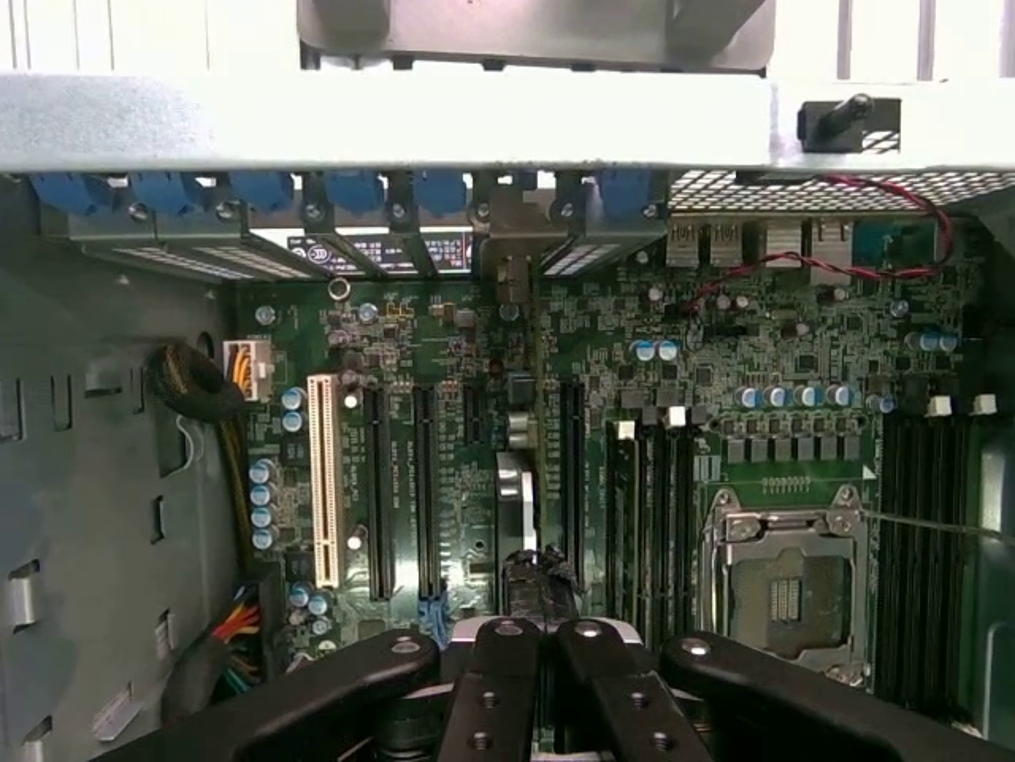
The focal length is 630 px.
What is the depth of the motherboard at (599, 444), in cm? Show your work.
Physical size ~ 28.7 cm
Opposite edges: (247, 427), (911, 460)
Apparent size = sqrt((911 - 247)**2 + (460 - 427)**2) = 665 px
Depth = focal length * physical size / apparent size = 630 * 28.7 / 665 = 27.2 cm
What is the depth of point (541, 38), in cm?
26.9
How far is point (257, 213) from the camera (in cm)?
14.8
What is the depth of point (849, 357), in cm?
27.1
